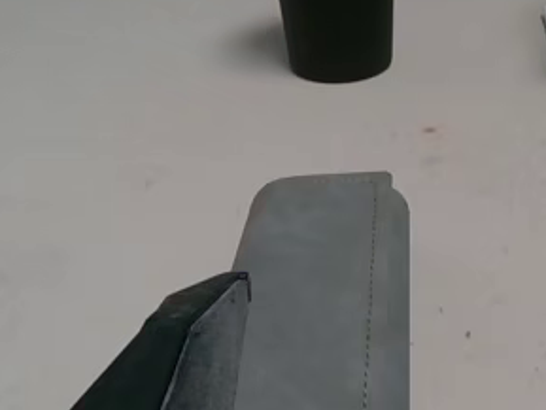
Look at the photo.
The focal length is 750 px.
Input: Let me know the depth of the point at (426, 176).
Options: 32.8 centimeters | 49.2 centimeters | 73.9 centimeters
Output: 32.8 centimeters
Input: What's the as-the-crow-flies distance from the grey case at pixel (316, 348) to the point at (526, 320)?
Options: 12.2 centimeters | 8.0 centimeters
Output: 8.0 centimeters
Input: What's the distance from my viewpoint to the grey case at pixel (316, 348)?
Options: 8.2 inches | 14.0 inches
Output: 8.2 inches
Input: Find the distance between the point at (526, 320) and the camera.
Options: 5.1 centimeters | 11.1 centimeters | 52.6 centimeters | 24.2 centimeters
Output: 24.2 centimeters
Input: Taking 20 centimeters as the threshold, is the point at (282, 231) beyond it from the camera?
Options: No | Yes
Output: Yes
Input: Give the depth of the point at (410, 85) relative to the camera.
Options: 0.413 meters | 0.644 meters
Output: 0.413 meters
